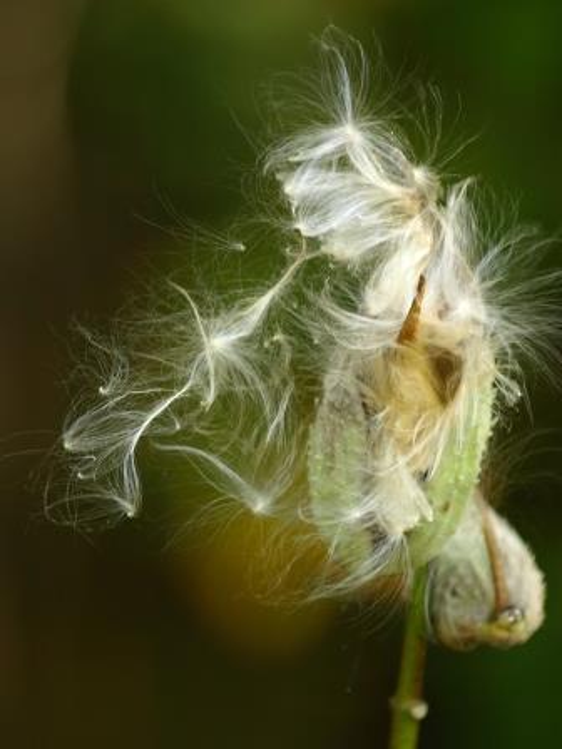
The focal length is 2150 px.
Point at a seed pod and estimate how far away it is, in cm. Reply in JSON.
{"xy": [485, 584], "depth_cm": 52.4}
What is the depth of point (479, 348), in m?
0.516
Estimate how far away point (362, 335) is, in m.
0.512
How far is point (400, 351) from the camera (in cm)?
50.7
